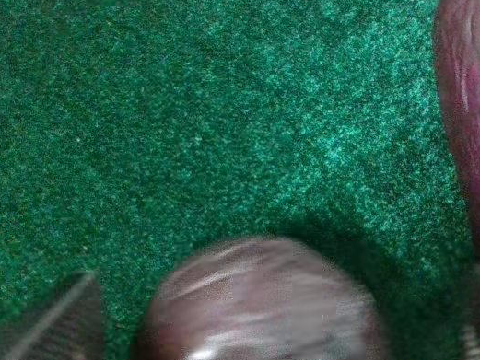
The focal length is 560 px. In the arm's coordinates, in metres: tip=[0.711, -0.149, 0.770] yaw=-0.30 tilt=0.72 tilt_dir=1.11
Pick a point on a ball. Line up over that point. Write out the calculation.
Ball: at (263, 301)
Going straight down, the gripper lands at: (283, 307)
Error right in the picture ≈ -0.005 m
Error up in the picture ≈ 0.000 m
Picture right, in the arm's axes = (cos(yaw), sin(yaw)) = (cos(-0.30), sin(-0.30)) = (0.955, -0.296)
Picture up, in the arm's axes = (-sin(yaw), cos(yaw)) = (0.296, 0.955)
Move = error right × picture right + error up × picture up = -0.005 × (0.955, -0.296) + 0.000 × (0.296, 0.955) = (-0.005, 0.001) m
New position = tip + move = (0.711, -0.149) + (-0.005, 0.001) = (0.706, -0.148) m
Distance to move = √((-0.005)² + 0.001²) = 0.005 m
Lined up already (within 0.02 m)? 0.005 < 0.02, so yes
